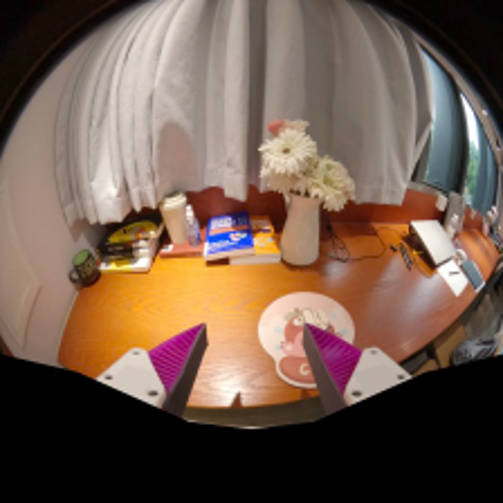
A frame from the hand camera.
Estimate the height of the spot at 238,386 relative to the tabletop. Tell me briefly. Its height is 0 millimeters.
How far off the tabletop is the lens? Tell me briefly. It's 398 millimeters up.
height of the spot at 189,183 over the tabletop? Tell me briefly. Its height is 208 millimeters.
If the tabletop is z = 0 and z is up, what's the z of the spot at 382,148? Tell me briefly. It's 364 millimeters up.
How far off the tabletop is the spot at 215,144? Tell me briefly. It's 316 millimeters up.
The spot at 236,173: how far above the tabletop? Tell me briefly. It's 255 millimeters up.
